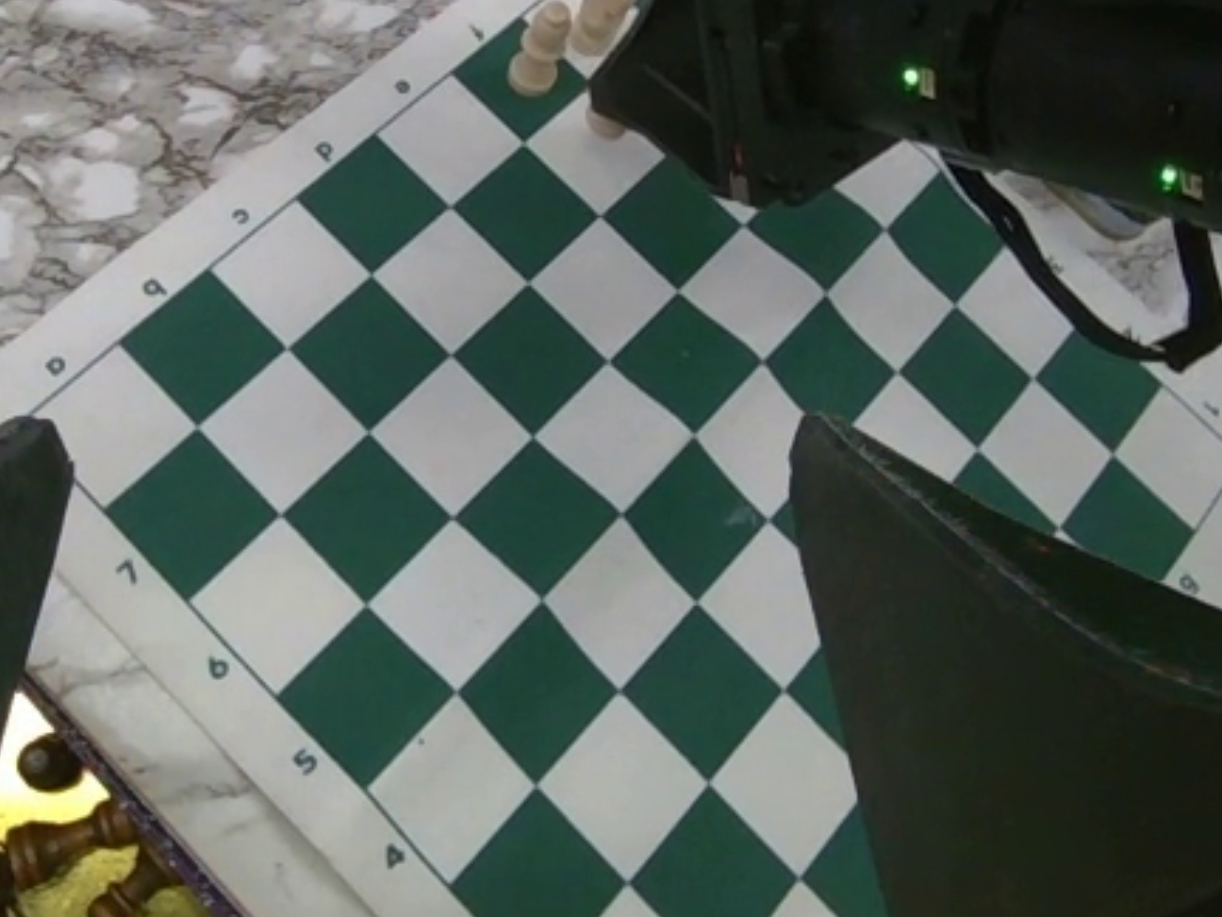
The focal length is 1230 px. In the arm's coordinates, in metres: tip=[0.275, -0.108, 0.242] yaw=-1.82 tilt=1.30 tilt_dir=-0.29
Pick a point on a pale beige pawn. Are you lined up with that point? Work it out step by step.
Pale beige pawn: pixel (536, 63)
Spot straight below the gripper: (322, 675)
Error right in the picture ≈ 0.062 m
Error up in the picture ≈ 0.205 m
Picture right, in the arm's axes = (cos(yaw), sin(yaw)) = (cos(-1.82), sin(-1.82)) = (-0.247, -0.969)
Picture up, in the arm's axes = (-sin(yaw), cos(yaw)) = (0.969, -0.247)
Move = error right · picture right + error up · picture up = 0.062 · (-0.247, -0.969) + 0.205 · (0.969, -0.247) = (0.183, -0.111) m
New position = tip + move = (0.275, -0.108) + (0.183, -0.111) = (0.458, -0.219) m
Length of the move = √(0.183² + (-0.111)²) = 0.214 m
Lined up (within 0.02 m)? 0.214 ≥ 0.02, so no
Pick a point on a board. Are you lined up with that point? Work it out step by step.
Board: pixel (425, 386)
Spot straight below the gripper: (322, 675)
Error right in the picture ≈ 0.028 m
Error up in the picture ≈ 0.089 m
Picture right, in the arm's axes = (cos(yaw), sin(yaw)) = (cos(-1.82), sin(-1.82)) = (-0.247, -0.969)
Picture up, in the arm's axes = (-sin(yaw), cos(yaw)) = (0.969, -0.247)
Move = error right · picture right + error up · picture up = 0.028 · (-0.247, -0.969) + 0.089 · (0.969, -0.247) = (0.079, -0.049) m
New position = tip + move = (0.275, -0.108) + (0.079, -0.049) = (0.354, -0.157) m
Length of the move = √(0.079² + (-0.049)²) = 0.093 m
Lined up (within 0.02 m)? 0.093 ≥ 0.02, so no
